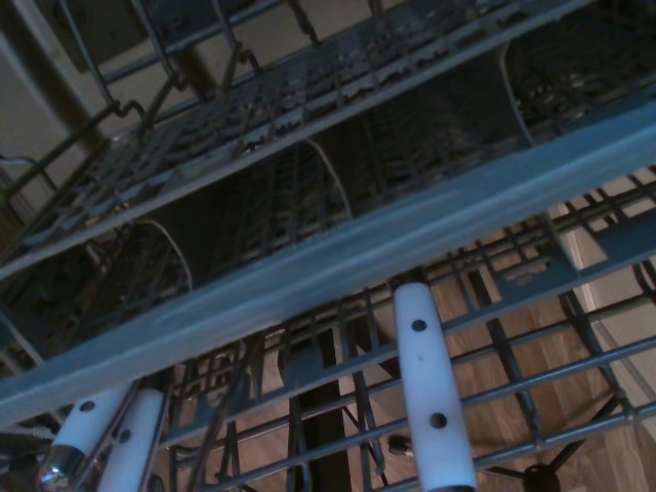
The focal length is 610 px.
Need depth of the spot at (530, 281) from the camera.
21.0 centimetres
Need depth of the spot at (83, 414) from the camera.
19.2 centimetres
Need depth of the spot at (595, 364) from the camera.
21.2 centimetres
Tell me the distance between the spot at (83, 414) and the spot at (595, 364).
16.8 centimetres
